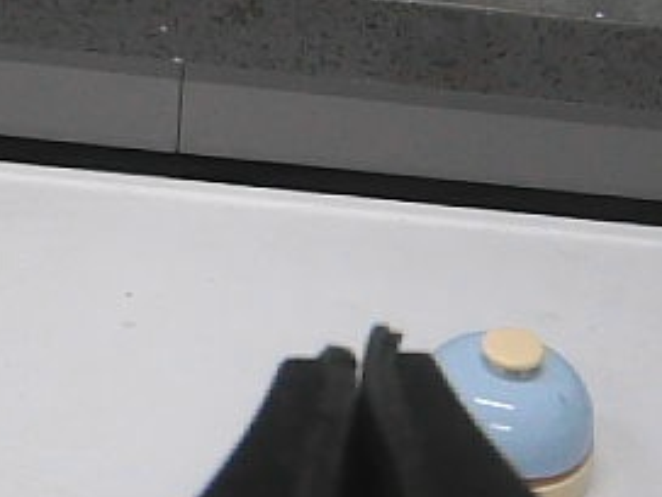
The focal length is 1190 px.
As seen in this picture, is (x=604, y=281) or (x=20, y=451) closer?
(x=20, y=451)

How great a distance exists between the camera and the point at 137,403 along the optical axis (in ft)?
1.326

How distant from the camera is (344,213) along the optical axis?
52.9cm

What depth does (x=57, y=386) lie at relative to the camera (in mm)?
407

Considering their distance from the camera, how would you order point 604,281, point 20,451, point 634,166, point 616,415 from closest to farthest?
point 20,451, point 616,415, point 604,281, point 634,166

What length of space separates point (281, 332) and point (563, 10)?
185 mm

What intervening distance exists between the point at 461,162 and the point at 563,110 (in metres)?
0.054

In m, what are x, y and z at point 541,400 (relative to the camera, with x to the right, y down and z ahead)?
(0.065, 0.047, 0.371)

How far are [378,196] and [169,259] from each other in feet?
0.382

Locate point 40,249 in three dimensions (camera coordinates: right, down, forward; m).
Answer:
(-0.115, 0.000, 0.478)

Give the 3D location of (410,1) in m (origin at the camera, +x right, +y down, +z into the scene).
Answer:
(0.033, -0.103, 0.493)

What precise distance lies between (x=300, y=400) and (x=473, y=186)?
447 millimetres

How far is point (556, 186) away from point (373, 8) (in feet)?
0.414

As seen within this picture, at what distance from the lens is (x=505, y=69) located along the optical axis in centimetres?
50.6

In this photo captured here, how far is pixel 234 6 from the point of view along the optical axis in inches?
19.53

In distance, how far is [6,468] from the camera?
0.371 metres

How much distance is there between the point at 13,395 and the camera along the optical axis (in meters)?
0.401

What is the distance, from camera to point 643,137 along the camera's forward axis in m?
0.531

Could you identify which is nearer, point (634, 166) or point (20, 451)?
point (20, 451)

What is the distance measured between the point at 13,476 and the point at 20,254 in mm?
128

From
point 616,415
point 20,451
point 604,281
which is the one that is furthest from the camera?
point 604,281

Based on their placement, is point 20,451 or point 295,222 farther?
point 295,222

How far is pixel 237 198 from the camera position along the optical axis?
0.532 m
